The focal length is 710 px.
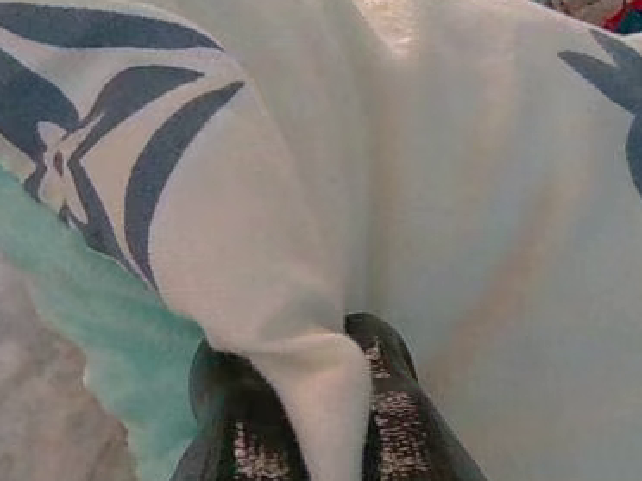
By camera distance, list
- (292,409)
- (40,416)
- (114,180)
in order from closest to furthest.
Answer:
(292,409) < (114,180) < (40,416)

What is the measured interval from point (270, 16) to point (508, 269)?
5.7 centimetres

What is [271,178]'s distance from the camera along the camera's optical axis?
8.8 centimetres

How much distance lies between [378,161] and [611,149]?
47 millimetres

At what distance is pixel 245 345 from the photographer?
72mm

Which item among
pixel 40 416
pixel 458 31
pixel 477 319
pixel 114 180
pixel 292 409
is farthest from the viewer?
pixel 40 416

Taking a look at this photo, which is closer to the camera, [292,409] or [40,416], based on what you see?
[292,409]

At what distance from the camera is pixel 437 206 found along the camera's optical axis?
0.388ft

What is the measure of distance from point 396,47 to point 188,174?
57 millimetres

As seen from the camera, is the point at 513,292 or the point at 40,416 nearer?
the point at 513,292

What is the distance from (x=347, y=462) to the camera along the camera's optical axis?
0.206 feet

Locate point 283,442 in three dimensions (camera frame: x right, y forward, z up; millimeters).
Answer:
(-3, 63, -19)

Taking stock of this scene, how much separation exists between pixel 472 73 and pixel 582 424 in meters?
0.06

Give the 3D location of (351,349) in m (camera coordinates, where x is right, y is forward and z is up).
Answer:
(0.003, 0.072, -0.011)

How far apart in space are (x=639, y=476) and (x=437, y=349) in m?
0.03

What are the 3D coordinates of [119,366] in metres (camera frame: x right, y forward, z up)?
(-0.036, 0.121, -0.023)

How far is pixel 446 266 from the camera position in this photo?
0.378 feet

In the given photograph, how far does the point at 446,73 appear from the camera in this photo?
12.9cm

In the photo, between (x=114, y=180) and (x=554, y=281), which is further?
(x=554, y=281)

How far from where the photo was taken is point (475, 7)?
0.463 ft

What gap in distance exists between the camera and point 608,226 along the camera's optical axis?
0.13 m

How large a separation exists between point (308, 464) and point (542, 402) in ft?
0.19

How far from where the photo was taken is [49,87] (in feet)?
0.36
